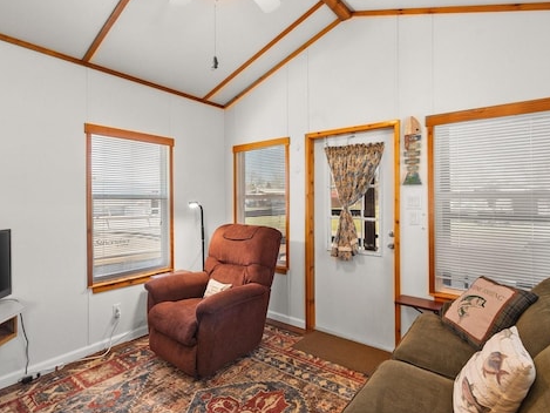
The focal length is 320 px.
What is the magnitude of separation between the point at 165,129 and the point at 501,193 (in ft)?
10.7

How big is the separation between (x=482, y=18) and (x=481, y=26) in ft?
0.21

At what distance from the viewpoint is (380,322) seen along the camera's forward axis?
3.08m

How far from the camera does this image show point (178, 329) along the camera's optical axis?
2495 millimetres

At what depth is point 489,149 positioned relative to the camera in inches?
99.0

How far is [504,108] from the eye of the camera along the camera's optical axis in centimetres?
241

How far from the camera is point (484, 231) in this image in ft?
8.39

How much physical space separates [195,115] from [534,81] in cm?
329

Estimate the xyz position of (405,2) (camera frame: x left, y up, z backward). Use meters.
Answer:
(-1.10, 1.71, -2.70)

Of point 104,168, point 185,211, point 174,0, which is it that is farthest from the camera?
point 185,211

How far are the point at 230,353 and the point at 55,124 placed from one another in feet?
7.98

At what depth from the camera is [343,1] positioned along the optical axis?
9.48 ft

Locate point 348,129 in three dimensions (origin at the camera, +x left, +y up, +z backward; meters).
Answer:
(-0.73, 0.76, -3.19)

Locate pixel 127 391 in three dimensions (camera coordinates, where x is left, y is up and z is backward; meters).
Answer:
(1.09, -1.37, -2.40)

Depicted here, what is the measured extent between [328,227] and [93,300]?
2.41 m

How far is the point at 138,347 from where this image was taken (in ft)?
10.2

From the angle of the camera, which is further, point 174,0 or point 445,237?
point 445,237

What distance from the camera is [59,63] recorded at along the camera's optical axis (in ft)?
9.18

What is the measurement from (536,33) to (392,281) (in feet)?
7.30

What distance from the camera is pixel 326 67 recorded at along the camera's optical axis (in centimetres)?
335

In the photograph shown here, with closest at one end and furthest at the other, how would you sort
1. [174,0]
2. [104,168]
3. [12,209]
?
1. [174,0]
2. [12,209]
3. [104,168]

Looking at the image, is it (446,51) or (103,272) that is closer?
(446,51)

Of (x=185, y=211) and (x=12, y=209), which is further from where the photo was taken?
(x=185, y=211)
